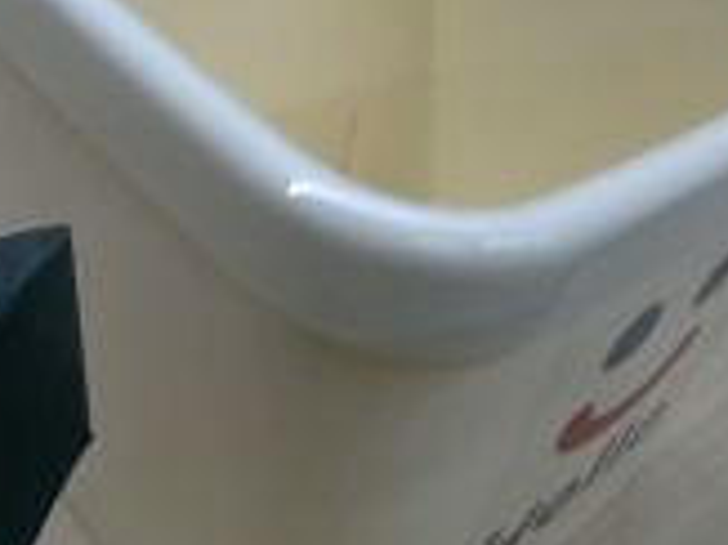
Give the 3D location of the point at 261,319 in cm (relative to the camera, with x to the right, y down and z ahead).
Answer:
(-1.3, 0.6, 12.9)

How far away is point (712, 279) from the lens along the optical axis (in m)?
0.174

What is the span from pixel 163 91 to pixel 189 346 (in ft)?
0.148

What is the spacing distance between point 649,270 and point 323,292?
1.92 inches

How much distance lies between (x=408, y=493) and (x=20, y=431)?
75mm

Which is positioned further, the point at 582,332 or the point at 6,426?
the point at 582,332

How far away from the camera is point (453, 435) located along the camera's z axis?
139 mm

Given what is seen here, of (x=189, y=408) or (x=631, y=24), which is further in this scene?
(x=631, y=24)

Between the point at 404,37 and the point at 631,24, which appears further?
the point at 404,37

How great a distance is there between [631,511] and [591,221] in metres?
0.169

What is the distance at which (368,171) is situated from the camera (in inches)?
12.65

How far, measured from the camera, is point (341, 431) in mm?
135

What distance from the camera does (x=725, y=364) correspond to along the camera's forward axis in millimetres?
308

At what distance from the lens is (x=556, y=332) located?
0.132m

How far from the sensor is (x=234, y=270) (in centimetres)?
12.2

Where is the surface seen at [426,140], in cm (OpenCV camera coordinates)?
(2.0, -4.2, 30.6)

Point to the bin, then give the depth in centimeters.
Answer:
(390, 225), 10.5 centimeters

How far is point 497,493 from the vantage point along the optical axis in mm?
166
